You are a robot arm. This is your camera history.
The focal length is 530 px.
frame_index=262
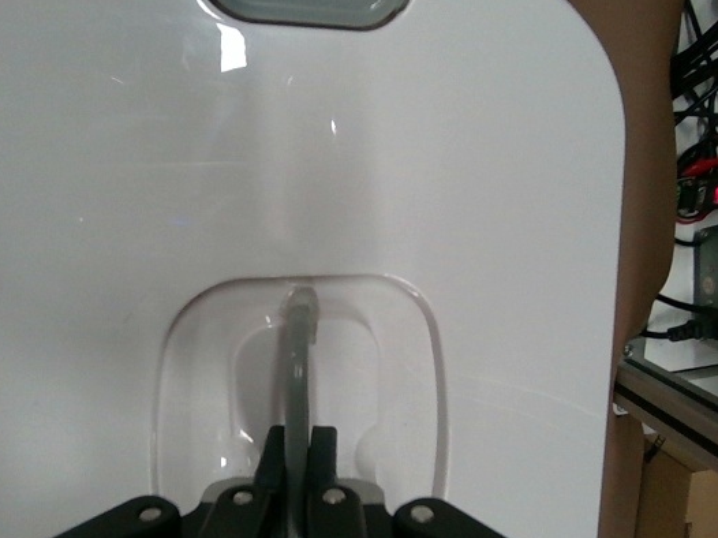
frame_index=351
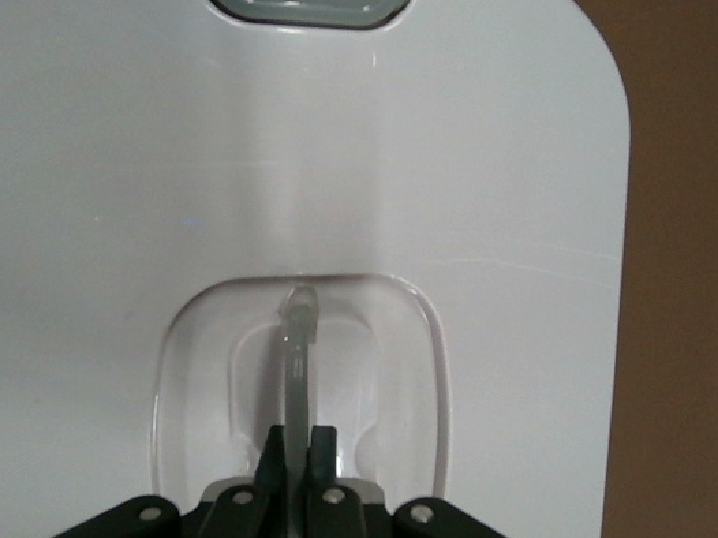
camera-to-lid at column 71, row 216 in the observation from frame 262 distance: 14.9 cm
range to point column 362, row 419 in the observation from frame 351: 18.2 cm
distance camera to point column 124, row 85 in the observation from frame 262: 14.7 cm
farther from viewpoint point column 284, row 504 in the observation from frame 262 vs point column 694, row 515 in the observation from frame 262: point column 694, row 515 in the observation from frame 262
